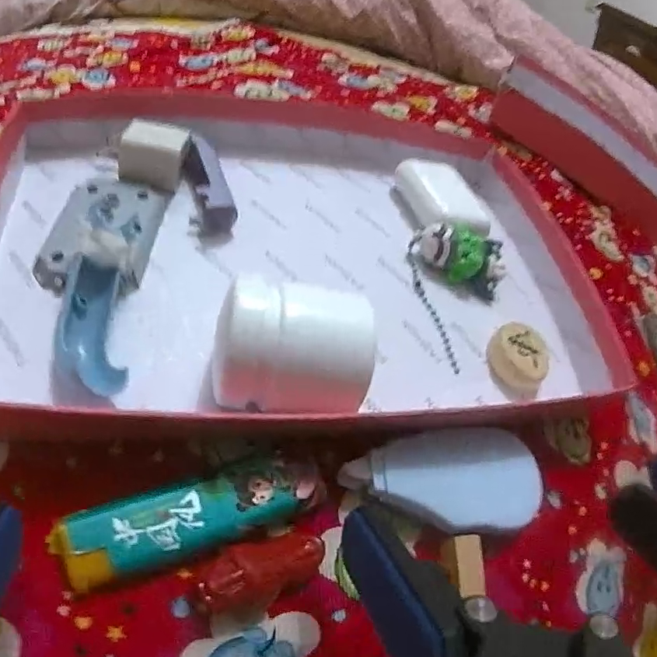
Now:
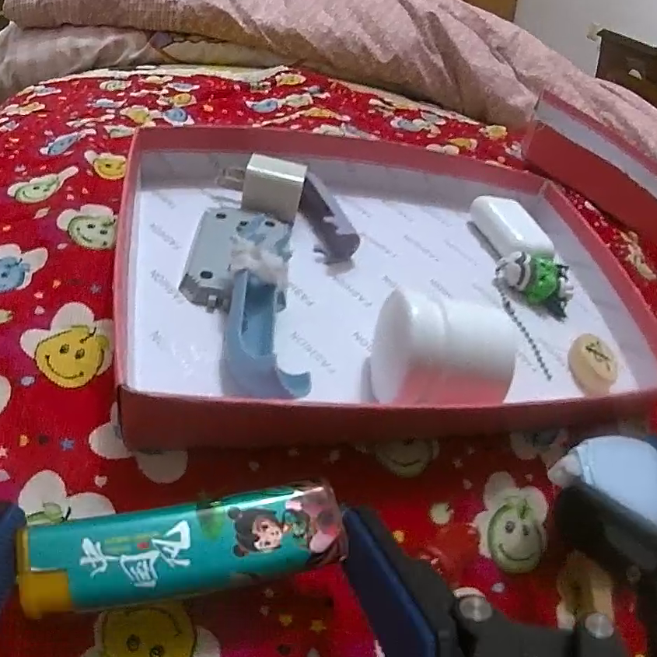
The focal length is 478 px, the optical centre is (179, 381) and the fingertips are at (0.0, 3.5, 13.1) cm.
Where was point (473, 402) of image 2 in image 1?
[310, 409]
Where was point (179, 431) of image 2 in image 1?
out of view
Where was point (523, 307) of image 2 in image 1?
[439, 287]
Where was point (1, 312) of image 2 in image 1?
out of view
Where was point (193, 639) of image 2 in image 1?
out of view
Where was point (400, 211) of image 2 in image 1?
[308, 176]
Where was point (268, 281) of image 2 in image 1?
[111, 264]
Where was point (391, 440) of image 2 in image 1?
[227, 440]
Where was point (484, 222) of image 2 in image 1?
[408, 190]
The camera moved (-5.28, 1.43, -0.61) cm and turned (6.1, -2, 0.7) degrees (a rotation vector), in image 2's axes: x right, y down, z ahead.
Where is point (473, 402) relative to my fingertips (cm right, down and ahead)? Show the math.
Match in image 1: (310, 409)
Lens distortion: too large to triangulate
Depth ≈ 13.6 cm
Right of the camera ≈ 9.7 cm
Down from the camera ≈ 0.7 cm
Offset = (right, down, depth) - fingertips = (9.7, 0.7, 13.6) - (0.0, 3.5, 13.1) = (9.7, -2.8, 0.5) cm
Would closing now pinch that exact spot? no
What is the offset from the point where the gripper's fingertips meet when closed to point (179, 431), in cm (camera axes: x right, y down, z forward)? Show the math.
Match in image 1: out of view, so can't triangulate
Depth ≈ 14.0 cm
Right of the camera = (x - centre x) * depth / focal length = (179 - 179) * 14.0 / 478 = 0.0 cm
Down from the camera = (y - centre y) * depth / focal length = (431 - 381) * 14.0 / 478 = 1.5 cm
Offset = (right, down, depth) - fingertips = (0.0, 1.5, 14.0) - (0.0, 3.5, 13.1) = (0.0, -2.0, 0.9) cm
Would closing now pinch that exact spot? maybe
